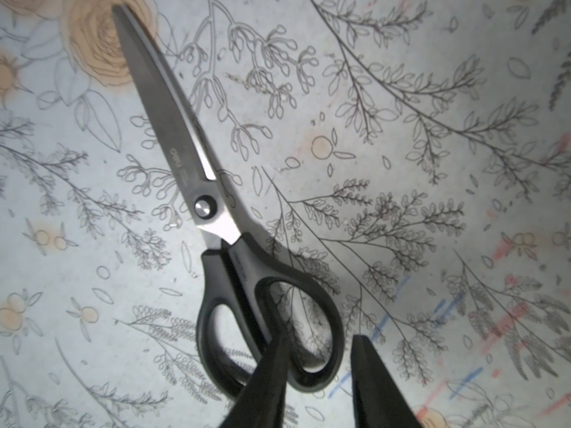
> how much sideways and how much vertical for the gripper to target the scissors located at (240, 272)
Left: 3.5 centimeters; up: 1.7 centimeters.
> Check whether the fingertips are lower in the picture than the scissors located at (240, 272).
Yes.
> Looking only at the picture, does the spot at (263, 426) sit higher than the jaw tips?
No.
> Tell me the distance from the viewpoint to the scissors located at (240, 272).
10.7 centimeters.
